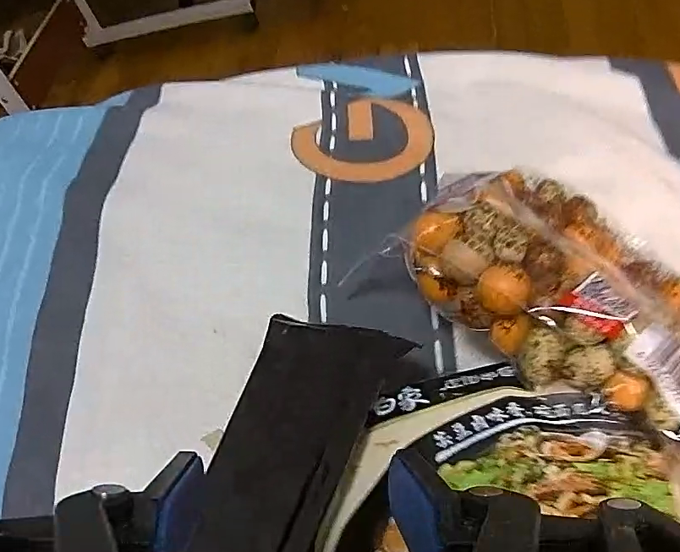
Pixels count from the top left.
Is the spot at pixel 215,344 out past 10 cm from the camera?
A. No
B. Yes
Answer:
B
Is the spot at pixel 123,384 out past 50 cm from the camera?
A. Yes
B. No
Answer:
B
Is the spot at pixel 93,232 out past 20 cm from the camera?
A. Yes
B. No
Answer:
A
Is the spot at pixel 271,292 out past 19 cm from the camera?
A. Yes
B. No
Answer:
A
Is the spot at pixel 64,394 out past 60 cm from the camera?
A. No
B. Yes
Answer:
A
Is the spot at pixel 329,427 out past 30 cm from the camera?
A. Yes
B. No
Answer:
B
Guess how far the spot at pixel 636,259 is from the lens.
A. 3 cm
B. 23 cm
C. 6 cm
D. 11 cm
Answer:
B
